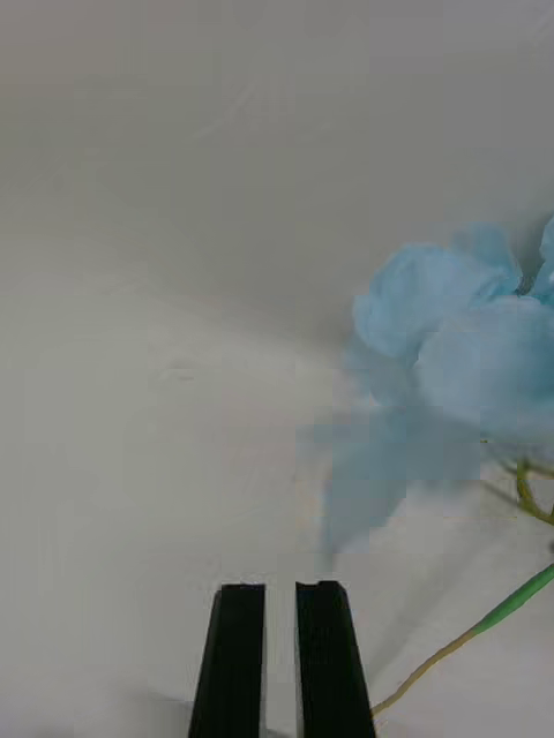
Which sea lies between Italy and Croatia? The Adriatic Sea lies between Italy and Croatia.
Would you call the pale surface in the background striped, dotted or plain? Plain
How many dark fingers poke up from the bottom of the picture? Two fingers
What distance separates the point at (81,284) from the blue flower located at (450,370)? roughly 0.149m
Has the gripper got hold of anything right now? No, there is nothing held between its fingers.
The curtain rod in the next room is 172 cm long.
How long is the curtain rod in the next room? The curtain rod is 172 cm long.
